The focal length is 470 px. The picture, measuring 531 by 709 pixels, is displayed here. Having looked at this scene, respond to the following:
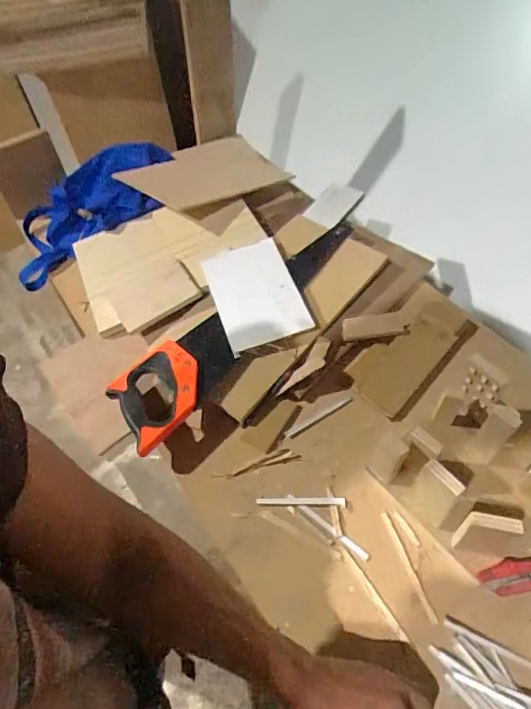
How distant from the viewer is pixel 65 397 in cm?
65.1

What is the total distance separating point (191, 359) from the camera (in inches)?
25.42

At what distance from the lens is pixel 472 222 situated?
3.612 ft

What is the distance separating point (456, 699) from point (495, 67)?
0.847 meters

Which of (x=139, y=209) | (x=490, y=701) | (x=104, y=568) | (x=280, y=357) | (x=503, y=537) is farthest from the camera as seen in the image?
(x=139, y=209)

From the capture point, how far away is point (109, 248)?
0.795 meters

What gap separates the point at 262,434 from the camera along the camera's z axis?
0.627m

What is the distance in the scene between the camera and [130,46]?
3.261 feet

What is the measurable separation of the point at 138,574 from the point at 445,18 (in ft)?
2.335

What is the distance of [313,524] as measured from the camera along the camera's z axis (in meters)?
0.565

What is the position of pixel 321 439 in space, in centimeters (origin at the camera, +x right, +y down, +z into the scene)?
(7.4, 11.2, 62.5)

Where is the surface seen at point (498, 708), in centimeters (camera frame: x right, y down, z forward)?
(22.4, 34.0, 45.7)

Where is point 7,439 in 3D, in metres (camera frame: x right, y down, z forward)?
(-0.164, 0.054, 0.302)

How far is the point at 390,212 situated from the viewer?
103.8 centimetres

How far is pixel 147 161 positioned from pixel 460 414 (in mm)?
625

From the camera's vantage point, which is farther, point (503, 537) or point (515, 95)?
point (515, 95)

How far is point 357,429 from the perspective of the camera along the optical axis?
63.0 cm

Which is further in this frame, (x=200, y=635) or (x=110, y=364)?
(x=110, y=364)

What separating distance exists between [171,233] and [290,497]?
0.453 m

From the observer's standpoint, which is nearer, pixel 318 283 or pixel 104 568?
pixel 104 568

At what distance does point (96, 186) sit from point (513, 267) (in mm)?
977

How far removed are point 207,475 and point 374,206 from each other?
2.302 feet

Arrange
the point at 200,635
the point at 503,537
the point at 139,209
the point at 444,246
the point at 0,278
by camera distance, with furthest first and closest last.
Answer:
1. the point at 0,278
2. the point at 444,246
3. the point at 139,209
4. the point at 503,537
5. the point at 200,635
